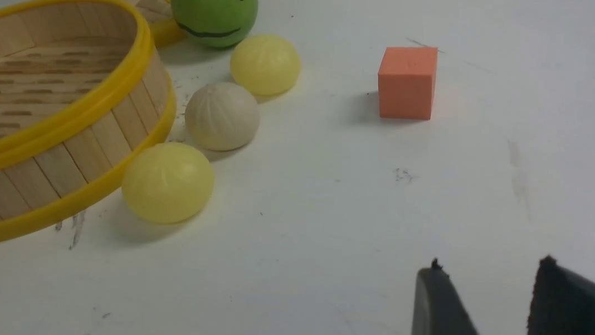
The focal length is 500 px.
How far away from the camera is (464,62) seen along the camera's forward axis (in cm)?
36.9

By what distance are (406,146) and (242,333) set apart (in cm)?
15.2

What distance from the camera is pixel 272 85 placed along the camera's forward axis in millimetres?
373

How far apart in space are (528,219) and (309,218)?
11.5 cm

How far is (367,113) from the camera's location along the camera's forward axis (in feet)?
1.143

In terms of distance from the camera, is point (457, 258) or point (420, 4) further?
point (420, 4)

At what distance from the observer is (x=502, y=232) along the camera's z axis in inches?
10.18

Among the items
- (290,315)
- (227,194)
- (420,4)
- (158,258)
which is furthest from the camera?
(420,4)

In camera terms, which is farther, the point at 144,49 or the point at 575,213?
the point at 144,49

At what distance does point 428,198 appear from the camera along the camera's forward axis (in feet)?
0.933

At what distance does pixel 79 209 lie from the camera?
332 mm

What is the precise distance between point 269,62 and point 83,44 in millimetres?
185

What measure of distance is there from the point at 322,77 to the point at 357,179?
115 mm

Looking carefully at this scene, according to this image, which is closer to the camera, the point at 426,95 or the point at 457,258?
the point at 457,258

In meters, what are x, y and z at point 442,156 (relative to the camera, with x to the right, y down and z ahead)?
(0.087, -0.006, 0.306)

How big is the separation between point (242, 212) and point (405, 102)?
0.412ft

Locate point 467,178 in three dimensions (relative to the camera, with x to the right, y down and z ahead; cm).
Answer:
(9.6, 0.6, 28.9)

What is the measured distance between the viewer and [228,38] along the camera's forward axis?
0.430 metres

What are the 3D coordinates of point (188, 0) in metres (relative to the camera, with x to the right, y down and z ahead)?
(-0.087, -0.133, 0.408)

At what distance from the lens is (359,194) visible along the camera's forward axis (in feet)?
0.972

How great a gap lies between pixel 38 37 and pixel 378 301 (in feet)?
1.270

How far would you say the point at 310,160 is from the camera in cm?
32.6

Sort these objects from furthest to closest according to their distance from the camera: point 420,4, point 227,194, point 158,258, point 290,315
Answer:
point 420,4 → point 227,194 → point 158,258 → point 290,315
